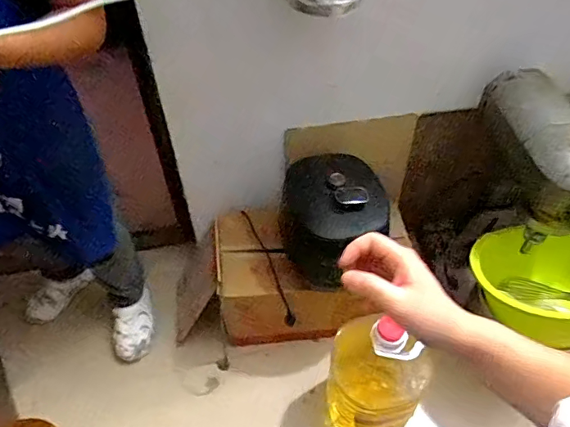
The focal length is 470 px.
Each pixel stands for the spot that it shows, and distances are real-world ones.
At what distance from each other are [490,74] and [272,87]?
0.674 meters

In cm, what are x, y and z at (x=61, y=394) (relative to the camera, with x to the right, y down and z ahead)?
(-65.4, 53.4, 144.9)

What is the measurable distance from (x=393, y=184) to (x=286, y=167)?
1.218 ft

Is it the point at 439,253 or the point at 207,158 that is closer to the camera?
the point at 207,158

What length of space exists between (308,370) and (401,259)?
3.732 feet

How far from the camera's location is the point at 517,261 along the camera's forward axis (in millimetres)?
1326

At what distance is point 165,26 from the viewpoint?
46.86 inches

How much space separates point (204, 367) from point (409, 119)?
3.246 feet

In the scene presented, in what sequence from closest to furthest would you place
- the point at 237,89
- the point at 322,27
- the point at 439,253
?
the point at 322,27
the point at 237,89
the point at 439,253

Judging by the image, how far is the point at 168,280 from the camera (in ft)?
5.197

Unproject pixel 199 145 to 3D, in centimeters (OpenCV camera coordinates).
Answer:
(-25.6, -20.8, 146.1)

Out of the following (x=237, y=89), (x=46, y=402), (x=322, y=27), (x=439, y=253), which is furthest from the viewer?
(x=439, y=253)

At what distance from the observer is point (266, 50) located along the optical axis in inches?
45.94

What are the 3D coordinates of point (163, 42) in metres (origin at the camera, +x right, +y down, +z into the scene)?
(-0.305, -0.433, 1.231)

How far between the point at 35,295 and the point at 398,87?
1.310 m

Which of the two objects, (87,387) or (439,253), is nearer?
(87,387)

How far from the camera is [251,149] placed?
4.862 ft

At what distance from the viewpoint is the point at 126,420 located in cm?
139.5

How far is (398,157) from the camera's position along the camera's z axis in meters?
1.505

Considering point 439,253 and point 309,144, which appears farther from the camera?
point 439,253

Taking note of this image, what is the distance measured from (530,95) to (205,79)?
922 millimetres

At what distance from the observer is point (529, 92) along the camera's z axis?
1.291 meters

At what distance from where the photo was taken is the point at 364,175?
130.9cm
